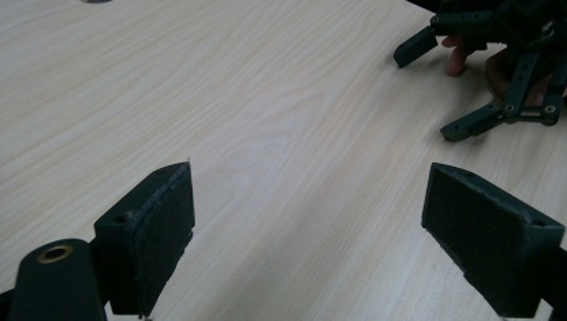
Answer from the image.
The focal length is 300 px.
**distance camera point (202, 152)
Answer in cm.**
~22.8 cm.

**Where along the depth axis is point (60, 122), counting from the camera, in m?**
~0.231 m.

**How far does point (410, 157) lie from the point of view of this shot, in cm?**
~24.2 cm.

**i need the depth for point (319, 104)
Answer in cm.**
~26.5 cm.

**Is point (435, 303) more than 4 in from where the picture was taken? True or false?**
True.

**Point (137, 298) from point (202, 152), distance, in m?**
~0.169 m.

